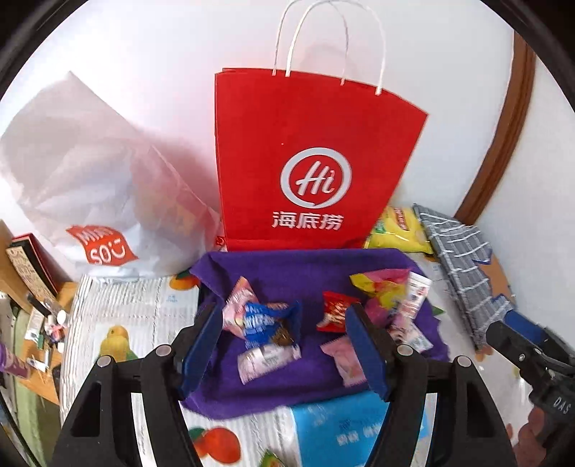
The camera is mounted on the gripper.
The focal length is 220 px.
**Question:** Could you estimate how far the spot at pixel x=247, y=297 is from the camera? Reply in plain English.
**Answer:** It's roughly 26 centimeters from the lens.

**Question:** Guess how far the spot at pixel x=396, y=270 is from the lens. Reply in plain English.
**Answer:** It's roughly 30 centimeters from the lens.

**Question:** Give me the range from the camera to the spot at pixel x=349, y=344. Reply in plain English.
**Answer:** The camera is 25 centimeters from the spot at pixel x=349, y=344.

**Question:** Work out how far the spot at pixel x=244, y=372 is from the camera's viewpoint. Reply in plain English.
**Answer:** Close to 22 centimeters.

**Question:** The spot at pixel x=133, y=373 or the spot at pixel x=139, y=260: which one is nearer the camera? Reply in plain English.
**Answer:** That's the spot at pixel x=133, y=373.

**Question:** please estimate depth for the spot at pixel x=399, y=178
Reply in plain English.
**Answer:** Maybe 25 centimeters.

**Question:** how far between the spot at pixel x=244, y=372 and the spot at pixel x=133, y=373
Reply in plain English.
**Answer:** The distance is about 19 centimeters.

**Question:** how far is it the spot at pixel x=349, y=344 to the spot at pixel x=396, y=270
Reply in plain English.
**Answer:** The distance is about 13 centimeters.

